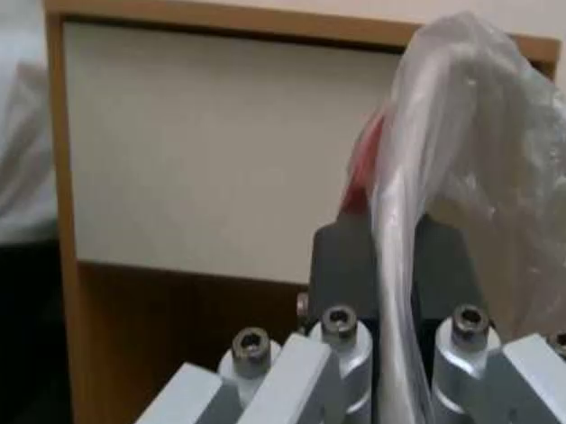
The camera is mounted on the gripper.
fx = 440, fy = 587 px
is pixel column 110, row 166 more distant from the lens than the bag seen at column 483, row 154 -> yes
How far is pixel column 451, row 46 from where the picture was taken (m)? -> approximately 0.129 metres
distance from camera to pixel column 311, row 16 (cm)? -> approximately 30.6 centimetres
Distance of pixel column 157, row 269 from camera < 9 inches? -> no
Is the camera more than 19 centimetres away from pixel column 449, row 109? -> no
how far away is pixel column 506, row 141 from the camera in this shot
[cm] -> approximately 14.3 centimetres
